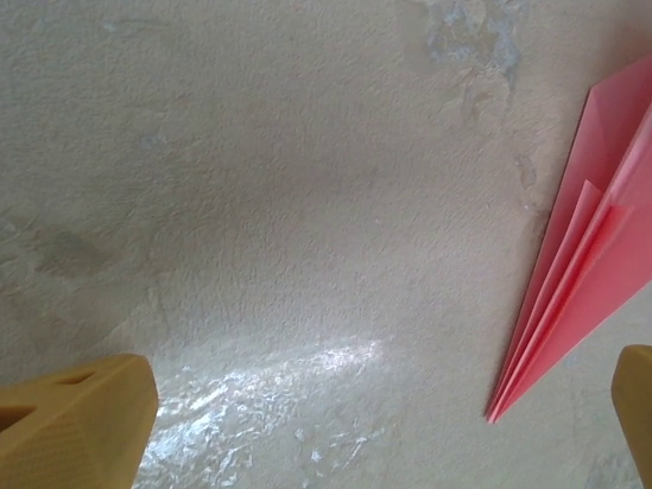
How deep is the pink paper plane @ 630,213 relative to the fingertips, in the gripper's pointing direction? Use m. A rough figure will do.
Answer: 0.11 meters
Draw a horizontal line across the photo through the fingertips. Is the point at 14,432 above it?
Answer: no
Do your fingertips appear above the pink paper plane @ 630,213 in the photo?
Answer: no
